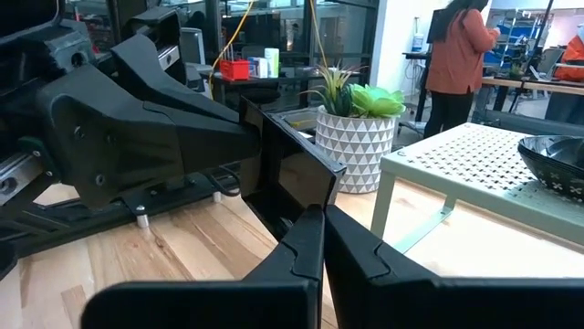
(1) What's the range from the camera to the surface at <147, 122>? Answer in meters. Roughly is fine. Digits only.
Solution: 0.12
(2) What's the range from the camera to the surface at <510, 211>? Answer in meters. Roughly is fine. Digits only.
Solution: 0.20
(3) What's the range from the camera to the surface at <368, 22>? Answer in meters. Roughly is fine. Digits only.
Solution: 4.38
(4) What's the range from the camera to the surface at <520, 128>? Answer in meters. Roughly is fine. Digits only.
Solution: 2.41
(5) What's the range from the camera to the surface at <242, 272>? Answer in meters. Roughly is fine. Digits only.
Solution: 0.31
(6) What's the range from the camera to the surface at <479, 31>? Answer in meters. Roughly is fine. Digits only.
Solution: 2.12
